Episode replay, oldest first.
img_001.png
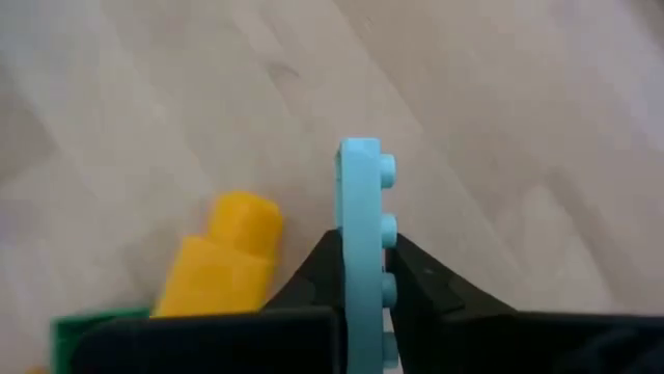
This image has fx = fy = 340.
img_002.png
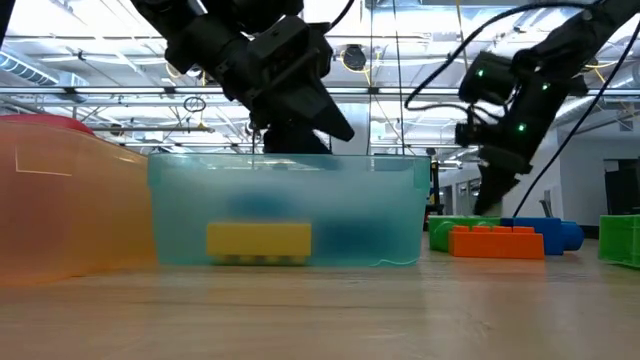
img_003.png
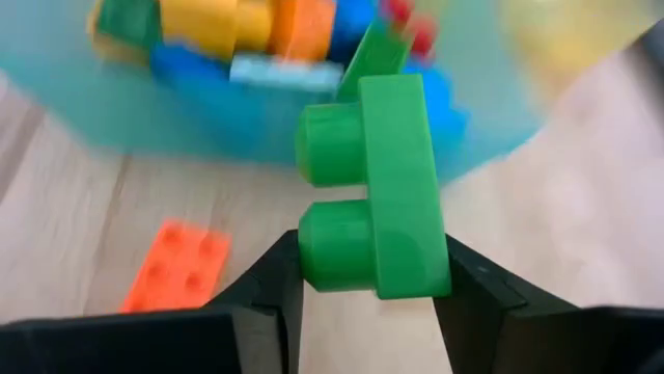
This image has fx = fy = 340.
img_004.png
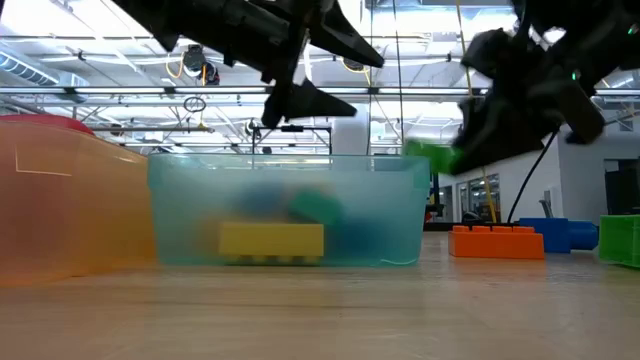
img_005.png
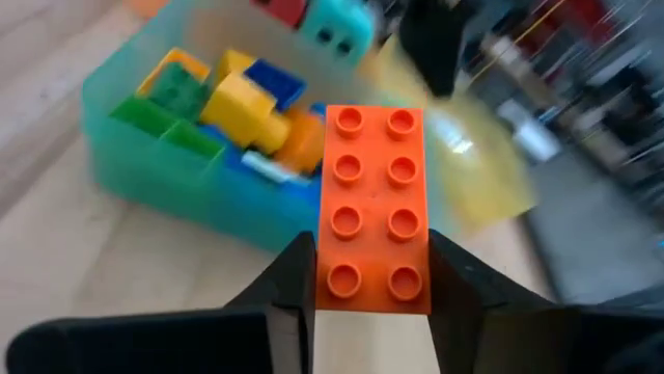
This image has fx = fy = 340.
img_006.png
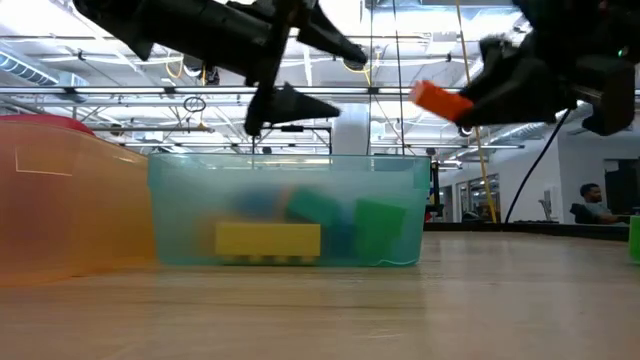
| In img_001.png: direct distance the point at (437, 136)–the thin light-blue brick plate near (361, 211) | 8.3 centimeters. |
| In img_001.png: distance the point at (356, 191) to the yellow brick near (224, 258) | 5.2 centimeters. |
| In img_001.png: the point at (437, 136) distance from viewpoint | 15.3 centimeters. |
